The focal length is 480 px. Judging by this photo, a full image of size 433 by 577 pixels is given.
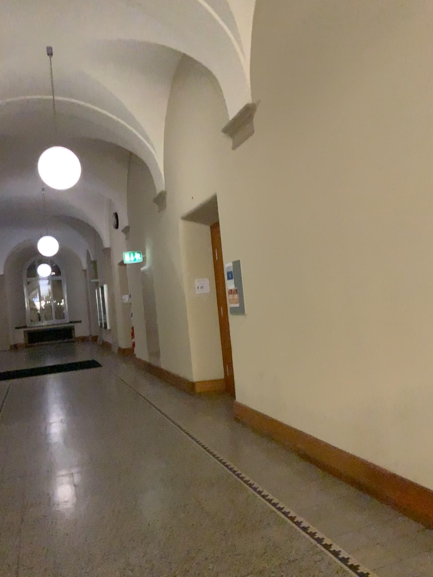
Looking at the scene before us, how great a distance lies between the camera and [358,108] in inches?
124

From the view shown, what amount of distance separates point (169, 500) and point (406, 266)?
2.35m

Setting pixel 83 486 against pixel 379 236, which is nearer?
pixel 379 236

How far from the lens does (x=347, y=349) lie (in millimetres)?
3488

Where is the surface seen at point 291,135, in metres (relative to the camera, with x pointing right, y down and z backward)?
(0.63, -1.22, -3.97)

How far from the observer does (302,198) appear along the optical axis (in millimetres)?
3891

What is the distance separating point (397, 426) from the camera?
9.96 feet

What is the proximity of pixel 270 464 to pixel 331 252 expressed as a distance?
1870 millimetres

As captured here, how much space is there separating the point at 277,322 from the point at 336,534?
6.58 ft

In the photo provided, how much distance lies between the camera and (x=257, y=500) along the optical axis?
3379mm

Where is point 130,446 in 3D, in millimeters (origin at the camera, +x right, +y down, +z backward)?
(-858, 1663, -4848)

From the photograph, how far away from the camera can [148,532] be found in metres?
3.08

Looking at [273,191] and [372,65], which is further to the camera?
[273,191]

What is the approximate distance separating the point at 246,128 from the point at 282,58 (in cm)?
85

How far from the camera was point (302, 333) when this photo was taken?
4.07 metres

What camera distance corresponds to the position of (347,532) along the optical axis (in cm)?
282

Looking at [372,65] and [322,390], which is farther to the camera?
[322,390]

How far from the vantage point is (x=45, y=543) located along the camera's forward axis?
3.04 metres

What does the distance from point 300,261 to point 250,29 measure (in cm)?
230

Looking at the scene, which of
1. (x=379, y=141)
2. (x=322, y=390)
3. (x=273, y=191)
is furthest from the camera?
(x=273, y=191)

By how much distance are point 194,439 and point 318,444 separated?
4.88 feet

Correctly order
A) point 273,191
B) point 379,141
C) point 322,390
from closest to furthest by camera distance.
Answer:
1. point 379,141
2. point 322,390
3. point 273,191

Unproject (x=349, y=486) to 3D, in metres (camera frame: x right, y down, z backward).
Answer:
(0.96, 1.47, -3.43)
